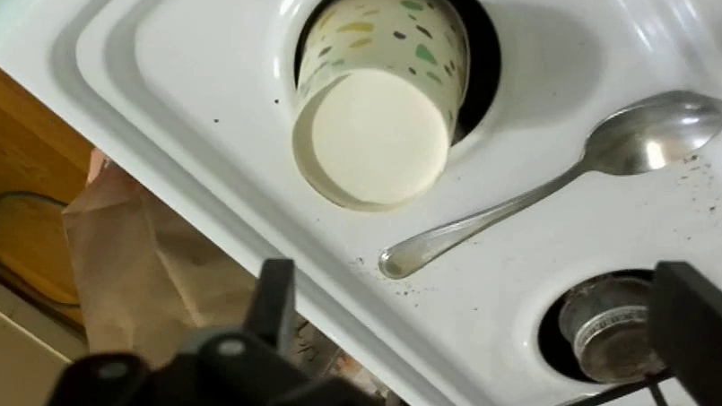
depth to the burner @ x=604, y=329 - 39.3cm
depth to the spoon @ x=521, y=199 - 36.4cm
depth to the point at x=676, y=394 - 44.3cm
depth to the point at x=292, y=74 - 32.6cm
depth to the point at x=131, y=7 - 29.7cm
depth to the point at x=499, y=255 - 38.9cm
